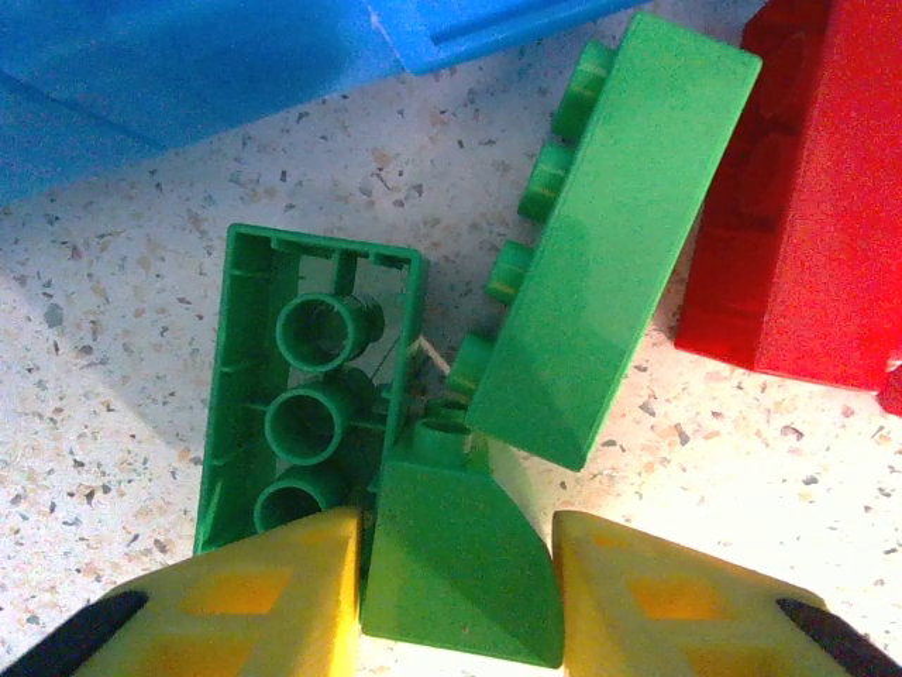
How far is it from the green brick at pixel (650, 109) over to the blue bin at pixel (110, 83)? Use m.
approx 0.068 m
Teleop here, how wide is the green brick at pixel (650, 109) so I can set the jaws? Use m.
It's about 0.024 m across.
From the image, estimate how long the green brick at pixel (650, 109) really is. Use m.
Probably 0.063 m.
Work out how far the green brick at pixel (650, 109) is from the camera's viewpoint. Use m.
0.075 m from the camera.
